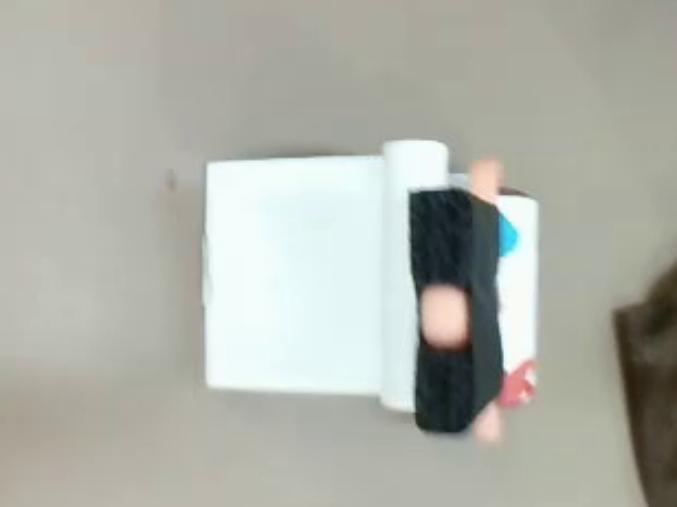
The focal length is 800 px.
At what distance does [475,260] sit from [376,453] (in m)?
0.184

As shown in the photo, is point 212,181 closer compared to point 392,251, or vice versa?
point 392,251

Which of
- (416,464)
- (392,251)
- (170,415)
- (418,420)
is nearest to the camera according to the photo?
(418,420)

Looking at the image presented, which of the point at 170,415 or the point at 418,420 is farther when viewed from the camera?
the point at 170,415

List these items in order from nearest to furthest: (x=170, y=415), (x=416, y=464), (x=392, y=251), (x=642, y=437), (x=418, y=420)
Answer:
(x=418, y=420)
(x=392, y=251)
(x=170, y=415)
(x=416, y=464)
(x=642, y=437)

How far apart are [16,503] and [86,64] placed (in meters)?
0.193

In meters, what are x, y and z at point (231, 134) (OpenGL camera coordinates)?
(-0.050, 0.055, -0.368)

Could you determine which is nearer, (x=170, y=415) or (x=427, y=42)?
(x=170, y=415)

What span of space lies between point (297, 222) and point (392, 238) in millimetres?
48

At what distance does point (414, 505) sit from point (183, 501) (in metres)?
0.129

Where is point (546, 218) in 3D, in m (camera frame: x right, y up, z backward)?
(0.121, 0.021, -0.458)

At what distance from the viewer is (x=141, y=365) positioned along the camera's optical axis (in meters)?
0.348

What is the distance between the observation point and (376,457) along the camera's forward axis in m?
0.404

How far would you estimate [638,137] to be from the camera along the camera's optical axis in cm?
49.7

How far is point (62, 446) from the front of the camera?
33.0cm

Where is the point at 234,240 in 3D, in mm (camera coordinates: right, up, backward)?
(-47, 6, -355)

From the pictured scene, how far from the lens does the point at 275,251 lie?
34.7 cm

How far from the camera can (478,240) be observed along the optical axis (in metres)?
0.253

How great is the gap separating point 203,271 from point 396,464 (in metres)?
0.146

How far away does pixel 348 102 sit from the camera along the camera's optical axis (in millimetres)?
397

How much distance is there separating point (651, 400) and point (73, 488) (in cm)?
34.9

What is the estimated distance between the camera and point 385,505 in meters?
0.406

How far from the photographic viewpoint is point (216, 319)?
14.06 inches
